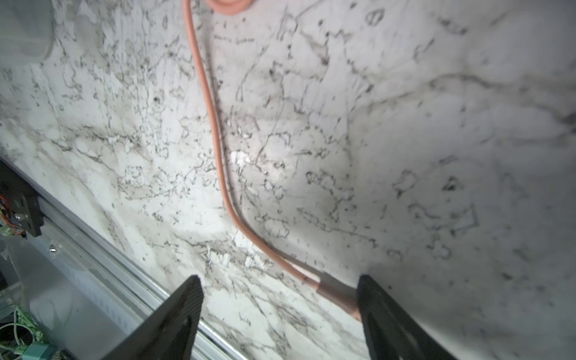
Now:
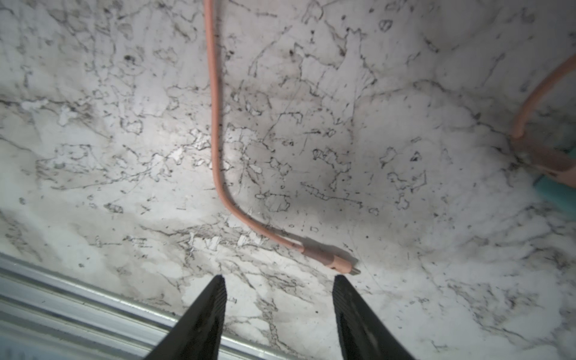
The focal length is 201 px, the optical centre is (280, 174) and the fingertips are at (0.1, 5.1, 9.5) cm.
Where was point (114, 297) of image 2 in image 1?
[163, 290]
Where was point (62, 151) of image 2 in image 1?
[128, 171]
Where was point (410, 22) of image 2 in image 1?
[410, 4]
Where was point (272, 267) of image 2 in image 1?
[280, 297]
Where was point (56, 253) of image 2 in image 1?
[130, 246]
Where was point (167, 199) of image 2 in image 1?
[189, 214]
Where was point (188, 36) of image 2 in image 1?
[189, 74]
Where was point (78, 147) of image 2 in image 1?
[135, 168]
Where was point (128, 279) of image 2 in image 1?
[170, 277]
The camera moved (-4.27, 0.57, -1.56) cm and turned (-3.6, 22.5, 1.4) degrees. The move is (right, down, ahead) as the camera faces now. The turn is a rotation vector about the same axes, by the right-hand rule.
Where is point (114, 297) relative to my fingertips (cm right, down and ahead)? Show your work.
Same point in image 1: (163, 290)
Lens distortion: small
With the camera's turn undone = (163, 290) rotated by (3.6, -22.5, -1.4) degrees = (31, 321)
Parallax in x = 31 - 114 = -83 px
Pixels from centre = 31 - 280 = -249 px
Depth = (focal length × move right - pixels from centre × move ahead) / parallax = (201 × (-4.27) - (-249) × (-1.56)) / (-83) = (-858.27 - 388.44) / (-83) = -1246.71 / (-83) = 15.0 cm
Right of the camera ≈ -12.4 cm
Down from the camera ≈ 8.5 cm
Offset = (right, down, depth) - fingertips = (-12.4, 8.5, 15.0) - (0.1, 5.1, 9.5) = (-12.5, 3.4, 5.5) cm
Is that point where the fingertips would close? no
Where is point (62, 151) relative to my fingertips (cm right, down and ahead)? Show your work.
Same point in image 1: (128, 171)
Lens distortion: small
With the camera's turn undone = (128, 171) rotated by (3.6, -22.5, -1.4) degrees = (-64, 160)
Parallax in x = -64 - 62 = -126 px
Pixels from centre = -64 - 280 = -344 px
Depth = (focal length × move right - pixels from centre × move ahead) / parallax = (201 × (-4.27) - (-344) × (-1.56)) / (-126) = (-858.27 - 536.64) / (-126) = -1394.91 / (-126) = 11.1 cm
Right of the camera = (x - centre x) × depth / focal length = (62 - 280) × 11.1 / 201 = -12.0 cm
Down from the camera = (y - centre y) × depth / focal length = (151 - 174) × 11.1 / 201 = -1.3 cm
Offset = (right, down, depth) - fingertips = (-12.0, -1.3, 11.1) - (0.1, 5.1, 9.5) = (-12.1, -6.4, 1.6) cm
Is that point where the fingertips would close? no
